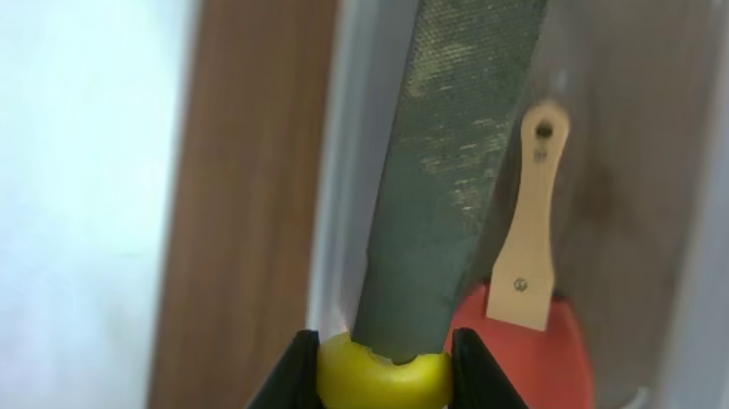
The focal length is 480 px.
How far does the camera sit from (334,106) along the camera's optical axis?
33.0 cm

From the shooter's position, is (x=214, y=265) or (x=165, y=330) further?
(x=165, y=330)

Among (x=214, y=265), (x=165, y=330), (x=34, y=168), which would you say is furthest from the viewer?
(x=165, y=330)

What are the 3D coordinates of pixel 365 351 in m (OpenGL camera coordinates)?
(0.000, -0.026, -0.085)

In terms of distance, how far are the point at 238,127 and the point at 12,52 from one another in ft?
0.462

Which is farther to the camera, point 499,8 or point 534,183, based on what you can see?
point 534,183

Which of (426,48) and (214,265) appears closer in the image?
(426,48)

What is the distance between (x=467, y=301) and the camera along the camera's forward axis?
0.953ft

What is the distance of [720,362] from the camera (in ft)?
0.814

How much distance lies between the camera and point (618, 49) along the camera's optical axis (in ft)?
0.823

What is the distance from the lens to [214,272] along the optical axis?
394 mm

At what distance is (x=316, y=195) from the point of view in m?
0.345

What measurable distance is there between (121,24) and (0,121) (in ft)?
0.338

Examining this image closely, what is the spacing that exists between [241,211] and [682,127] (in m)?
0.296

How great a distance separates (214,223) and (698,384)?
33.8cm

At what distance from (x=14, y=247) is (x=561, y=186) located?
344 millimetres

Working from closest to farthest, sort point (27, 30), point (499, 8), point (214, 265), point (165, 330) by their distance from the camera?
point (499, 8) → point (27, 30) → point (214, 265) → point (165, 330)

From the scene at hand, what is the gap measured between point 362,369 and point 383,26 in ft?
0.878

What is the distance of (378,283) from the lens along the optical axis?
8.3 cm

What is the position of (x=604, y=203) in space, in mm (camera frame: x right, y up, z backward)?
(135, 1, -263)

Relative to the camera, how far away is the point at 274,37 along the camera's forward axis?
1.133 ft

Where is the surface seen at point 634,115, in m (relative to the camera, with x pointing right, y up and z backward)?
(0.146, 0.048, -0.251)

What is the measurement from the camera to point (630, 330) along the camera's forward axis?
26.5 centimetres
